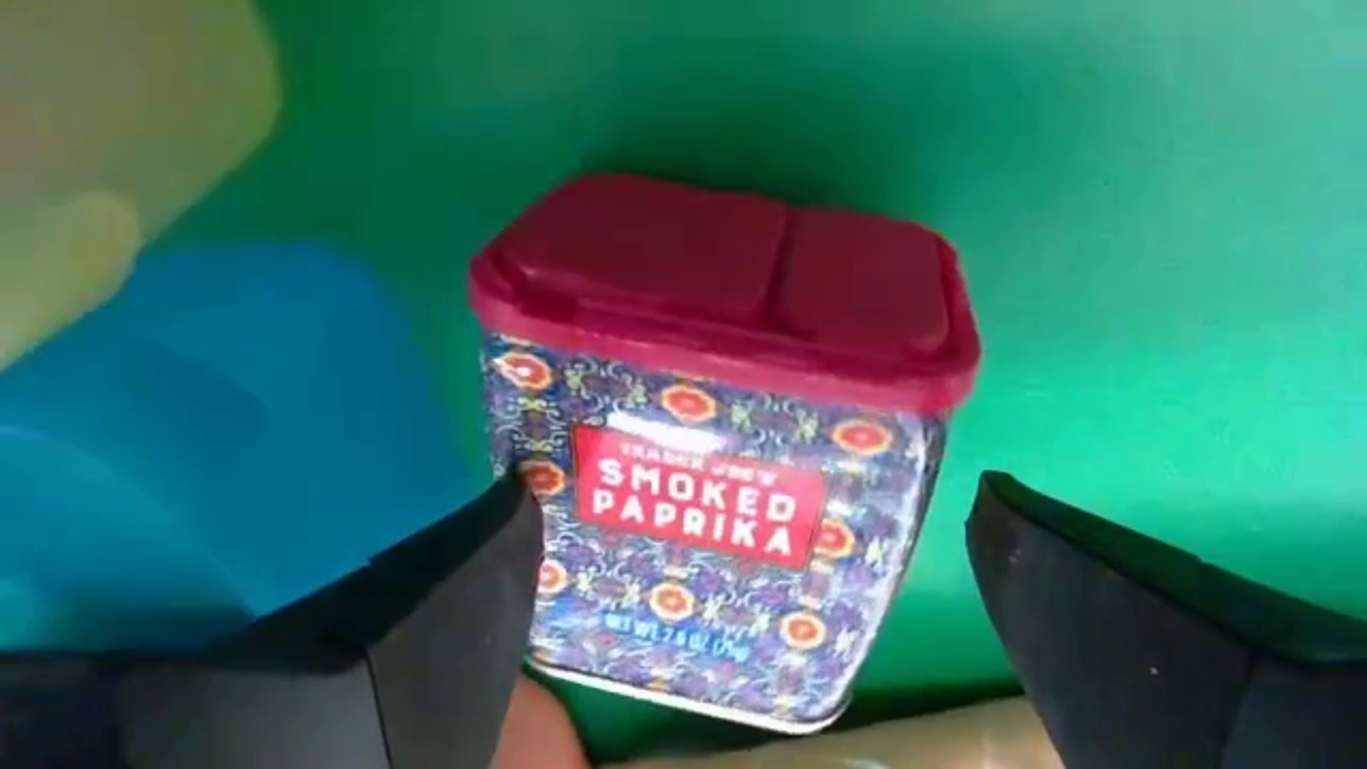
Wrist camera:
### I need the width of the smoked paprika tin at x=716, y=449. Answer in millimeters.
Around 64 millimeters, I'd say.

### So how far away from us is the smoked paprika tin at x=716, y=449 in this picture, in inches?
The smoked paprika tin at x=716, y=449 sits about 3.8 inches away.

